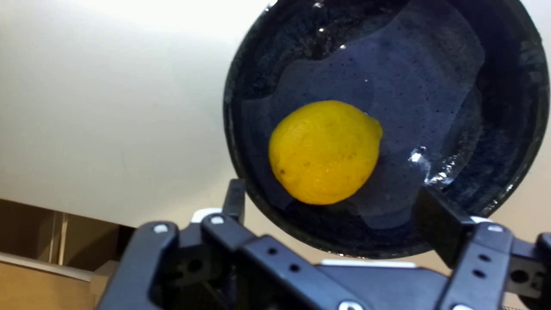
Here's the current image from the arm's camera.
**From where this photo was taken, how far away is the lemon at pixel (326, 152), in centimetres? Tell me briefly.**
The z-distance from the camera to the lemon at pixel (326, 152) is 18 centimetres.

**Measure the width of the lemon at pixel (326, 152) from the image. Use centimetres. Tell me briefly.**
In reality, the lemon at pixel (326, 152) is 6 centimetres wide.

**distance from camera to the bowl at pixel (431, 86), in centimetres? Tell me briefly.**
The bowl at pixel (431, 86) sits 23 centimetres from the camera.

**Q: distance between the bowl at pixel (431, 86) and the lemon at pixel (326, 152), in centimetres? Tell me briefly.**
From the bowl at pixel (431, 86) to the lemon at pixel (326, 152) it is 11 centimetres.

